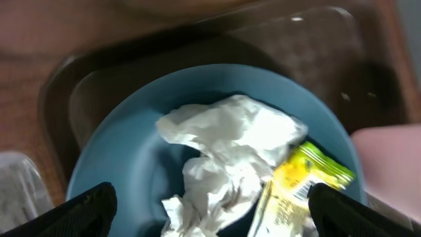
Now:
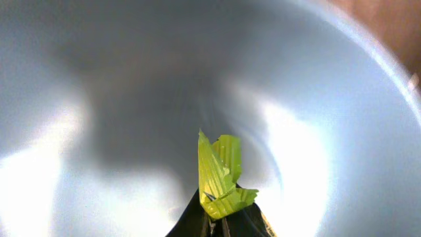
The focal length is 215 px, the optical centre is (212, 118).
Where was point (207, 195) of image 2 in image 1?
moved
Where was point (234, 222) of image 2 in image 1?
on the gripper
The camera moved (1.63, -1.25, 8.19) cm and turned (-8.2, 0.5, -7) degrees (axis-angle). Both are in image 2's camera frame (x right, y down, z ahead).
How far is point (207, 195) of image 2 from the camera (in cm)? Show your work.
Same point in image 1: it moved, so can't triangulate
Depth ~ 6.7 cm
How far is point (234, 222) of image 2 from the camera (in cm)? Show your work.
Same point in image 1: it moves with the camera, so can't triangulate
Depth ~ 6.3 cm
